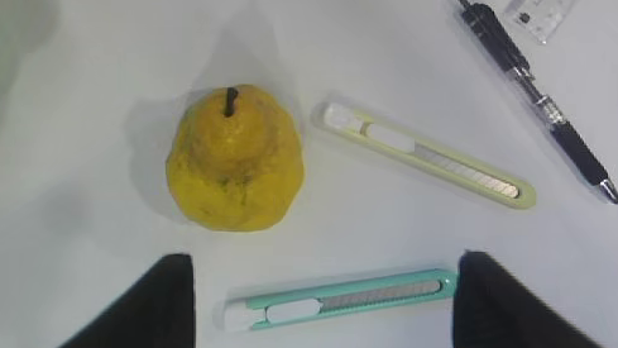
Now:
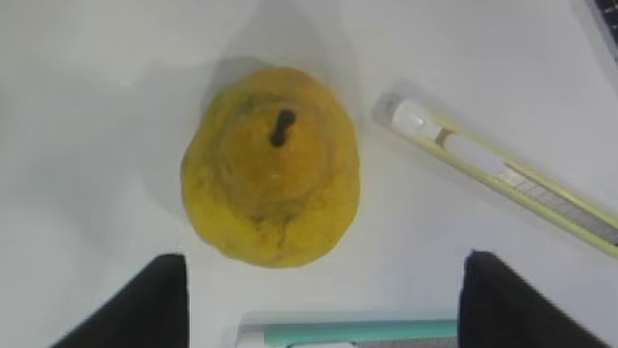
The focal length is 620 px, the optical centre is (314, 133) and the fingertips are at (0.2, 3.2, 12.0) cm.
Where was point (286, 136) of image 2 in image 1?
[234, 107]
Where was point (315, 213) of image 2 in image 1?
[266, 175]
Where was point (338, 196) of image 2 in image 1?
[283, 165]
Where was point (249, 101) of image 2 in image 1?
[209, 99]
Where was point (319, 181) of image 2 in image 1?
[265, 146]
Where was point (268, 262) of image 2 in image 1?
[238, 224]
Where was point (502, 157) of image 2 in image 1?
[413, 138]
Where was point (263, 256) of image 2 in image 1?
[232, 214]
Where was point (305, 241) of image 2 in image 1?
[262, 198]
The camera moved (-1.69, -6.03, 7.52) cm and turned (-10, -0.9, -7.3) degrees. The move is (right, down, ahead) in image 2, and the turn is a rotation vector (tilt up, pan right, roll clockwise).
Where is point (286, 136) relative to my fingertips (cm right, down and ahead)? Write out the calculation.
Same point in image 1: (234, 107)
Lens distortion: small
Corrected for the turn = (234, 107) rotated by (10, 0.9, 7.3) degrees = (253, -13)
Disparity in y = -13 − 136 = -149 px
Pixels from centre = -13 − 133 = -146 px
Depth = (focal length × move down − pixels from centre × move ahead) / disparity = (620 × (-6.03) − (-146) × 7.52) / (-149) = (-3738.6 − (-1097.92)) / (-149) = -2640.68 / (-149) = 17.7 cm
Right of the camera = (x − centre x) × depth / focal length = (286 − 314) × 17.7 / 620 = -0.8 cm
Down from the camera = (y − centre y) × depth / focal length = (136 − 133) × 17.7 / 620 = 0.1 cm
From the fingertips = (right, down, depth) − fingertips = (-0.8, 0.1, 17.7) − (0.2, 3.2, 12.0) = (-1.0, -3.1, 5.7) cm
If I closed now, would that point be between the fingertips? no
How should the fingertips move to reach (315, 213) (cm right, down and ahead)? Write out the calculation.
Same point in image 1: (266, 175)
Lens distortion: small
Corrected for the turn = (266, 175) rotated by (10, 0.9, 7.3) degrees = (278, 61)
Disparity in y = 61 − 213 = -152 px
Pixels from centre = 61 − 133 = -72 px
Depth = (focal length × move down − pixels from centre × move ahead) / disparity = (620 × (-6.03) − (-72) × 7.52) / (-152) = (-3738.6 − (-541.44)) / (-152) = -3197.16 / (-152) = 21.0 cm
Right of the camera = (x − centre x) × depth / focal length = (315 − 314) × 21.0 / 620 = 0.0 cm
Down from the camera = (y − centre y) × depth / focal length = (213 − 133) × 21.0 / 620 = 2.7 cm
From the fingertips = (right, down, depth) − fingertips = (0.0, 2.7, 21.0) − (0.2, 3.2, 12.0) = (-0.2, -0.5, 9.0) cm
If I closed now, would that point be between the fingertips? no
